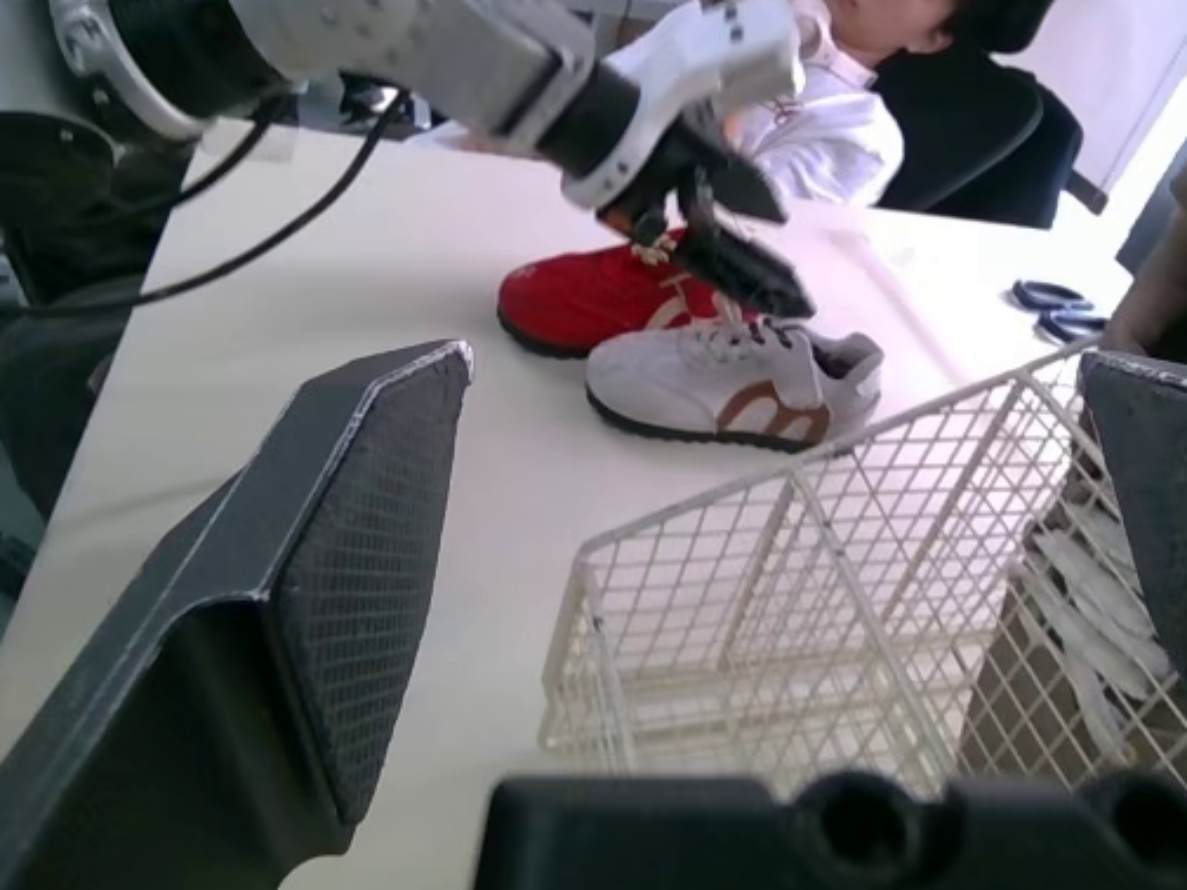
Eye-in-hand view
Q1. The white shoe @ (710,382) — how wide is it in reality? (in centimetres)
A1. 6.6 centimetres

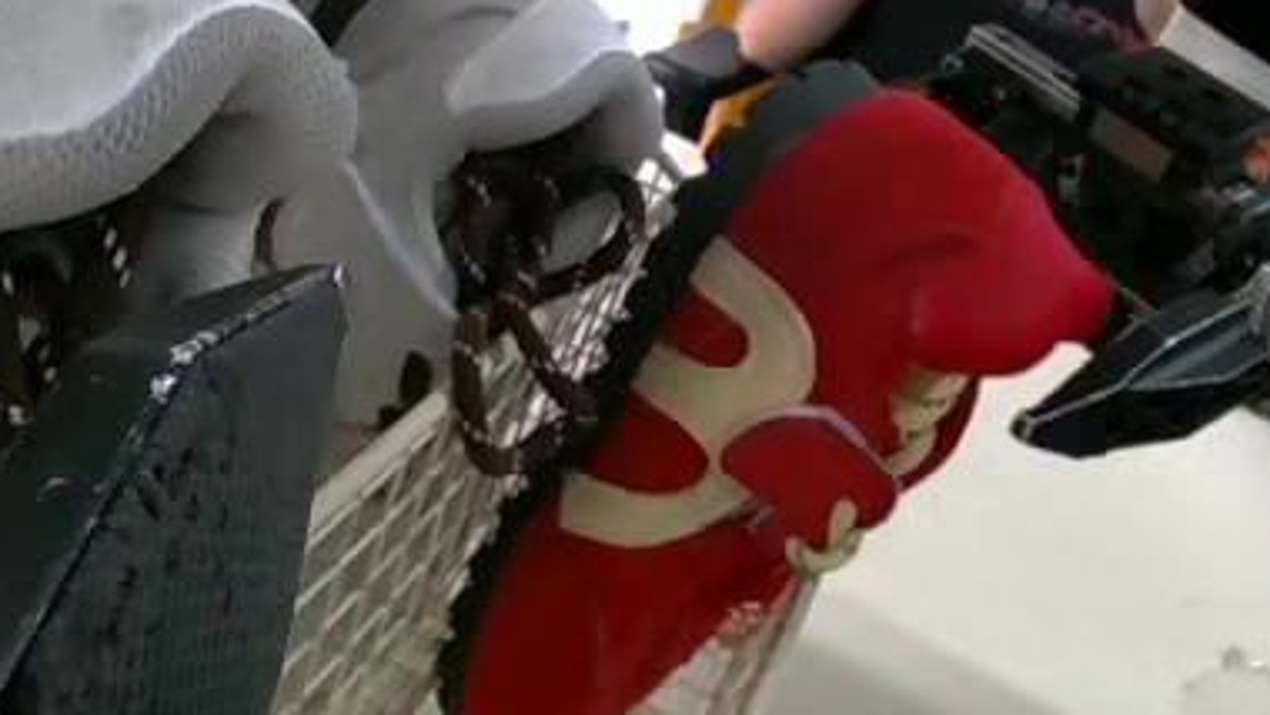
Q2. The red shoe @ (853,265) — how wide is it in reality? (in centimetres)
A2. 5.7 centimetres

